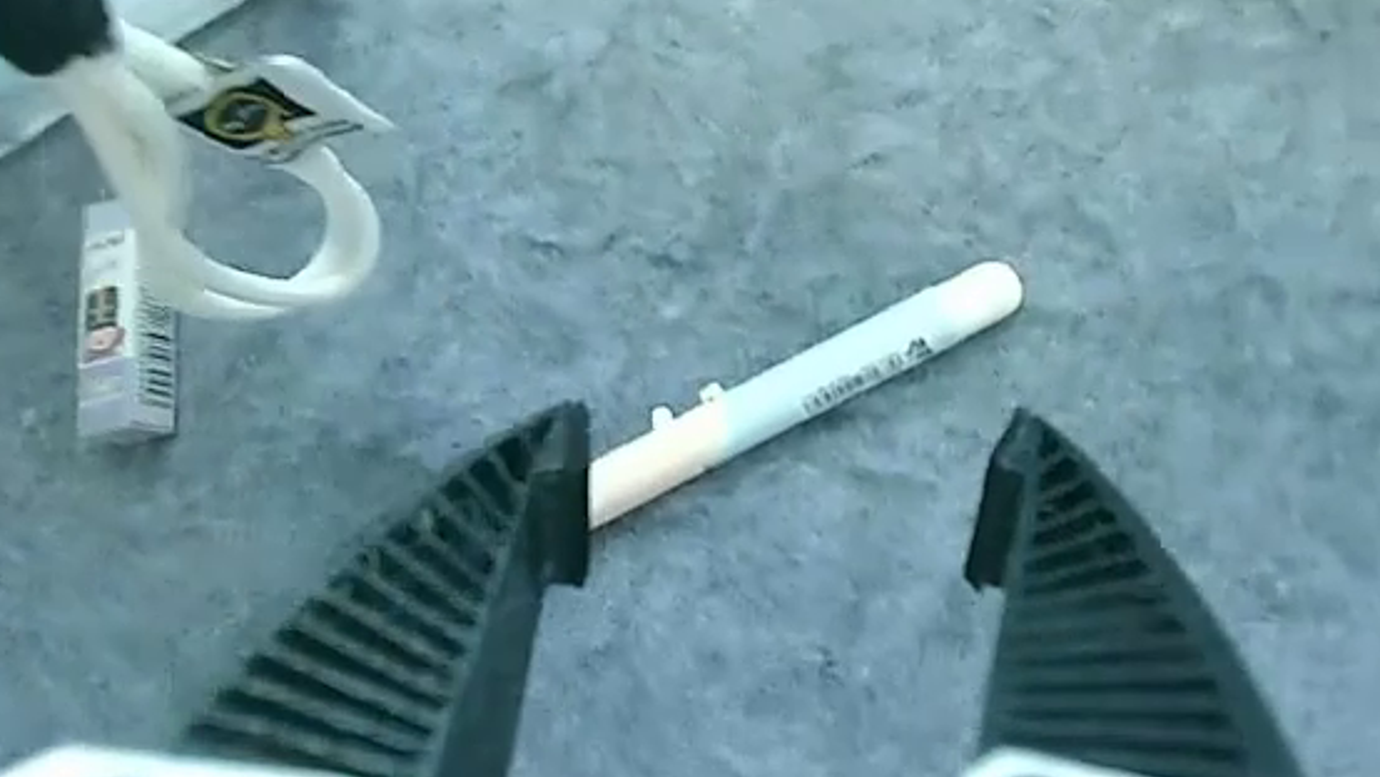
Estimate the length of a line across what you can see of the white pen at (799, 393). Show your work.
Real size ~ 1.2 cm
Endpoints: (783, 361), (812, 417)
Size in pixels = sqrt((812 - 783)**2 + (417 - 361)**2) = 63 px
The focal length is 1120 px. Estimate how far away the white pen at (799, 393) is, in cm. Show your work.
Depth = focal length * real size / size in pixels = 1120 * 1.2 / 63 = 21.3 cm
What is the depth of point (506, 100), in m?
0.266
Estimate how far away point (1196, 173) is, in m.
0.212
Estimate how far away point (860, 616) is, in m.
0.207
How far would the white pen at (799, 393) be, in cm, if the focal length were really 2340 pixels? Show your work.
Depth = focal length * real size / size in pixels = 2340 * 1.2 / 63 = 44.6 cm
